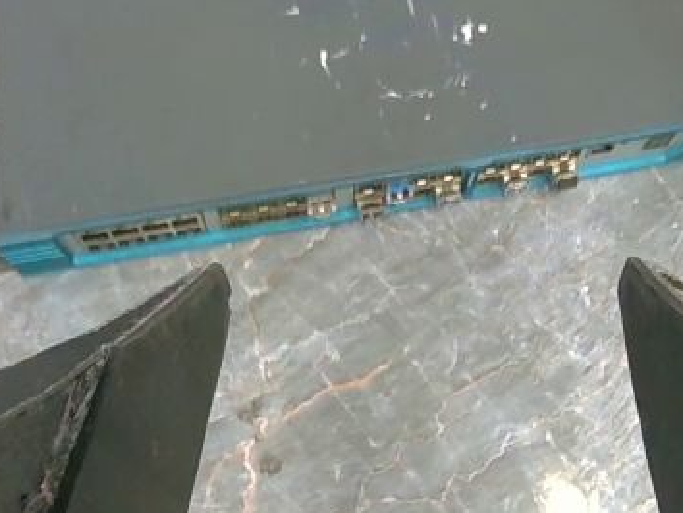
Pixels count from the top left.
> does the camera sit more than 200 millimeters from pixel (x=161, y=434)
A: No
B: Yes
A
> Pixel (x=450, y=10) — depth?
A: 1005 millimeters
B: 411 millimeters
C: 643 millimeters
B
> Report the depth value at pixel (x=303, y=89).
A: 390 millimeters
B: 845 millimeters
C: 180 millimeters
A
